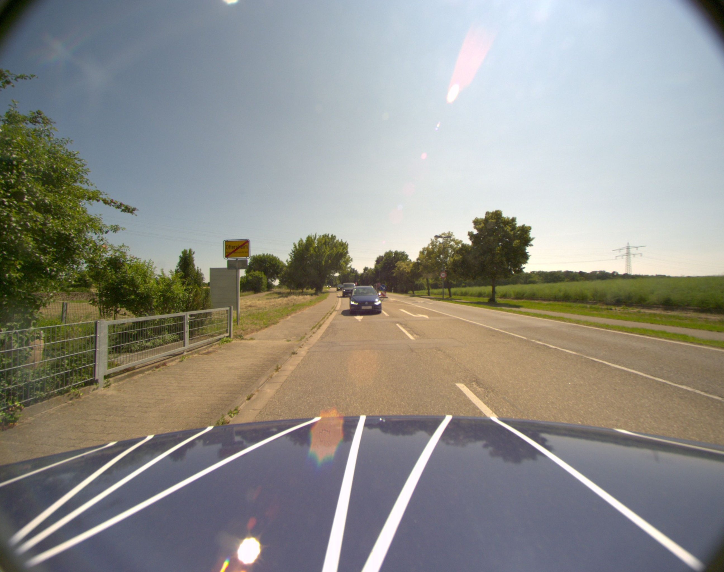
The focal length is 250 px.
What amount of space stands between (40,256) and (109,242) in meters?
0.91

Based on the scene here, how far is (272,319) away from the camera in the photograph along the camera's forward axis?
41.0 feet

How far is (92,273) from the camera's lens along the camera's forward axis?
12.1 feet

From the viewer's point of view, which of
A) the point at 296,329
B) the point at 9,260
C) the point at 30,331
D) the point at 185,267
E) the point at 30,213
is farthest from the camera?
the point at 296,329

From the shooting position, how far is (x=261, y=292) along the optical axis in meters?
70.5

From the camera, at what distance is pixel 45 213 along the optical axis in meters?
2.91

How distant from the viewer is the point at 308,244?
54.4 meters

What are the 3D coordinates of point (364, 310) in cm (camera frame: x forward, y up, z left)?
(1352, -114, -5)

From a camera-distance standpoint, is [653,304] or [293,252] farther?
[293,252]

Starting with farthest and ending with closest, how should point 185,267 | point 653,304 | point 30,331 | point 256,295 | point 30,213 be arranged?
point 256,295 > point 653,304 > point 185,267 > point 30,331 > point 30,213

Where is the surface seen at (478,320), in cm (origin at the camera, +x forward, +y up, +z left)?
(1103, -138, -498)

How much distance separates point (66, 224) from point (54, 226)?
167mm

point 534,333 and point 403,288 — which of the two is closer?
point 534,333

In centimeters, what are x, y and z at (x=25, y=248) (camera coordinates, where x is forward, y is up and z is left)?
(283, 45, 376)

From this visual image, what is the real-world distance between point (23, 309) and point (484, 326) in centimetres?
1081

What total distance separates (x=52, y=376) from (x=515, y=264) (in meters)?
26.1

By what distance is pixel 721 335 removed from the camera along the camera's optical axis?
905cm

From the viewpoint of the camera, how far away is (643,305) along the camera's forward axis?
654 inches

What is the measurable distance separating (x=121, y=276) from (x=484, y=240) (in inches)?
999

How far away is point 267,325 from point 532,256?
24107 millimetres

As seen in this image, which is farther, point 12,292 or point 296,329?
point 296,329

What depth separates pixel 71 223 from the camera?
3.49 m

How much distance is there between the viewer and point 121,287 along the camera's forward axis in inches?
220
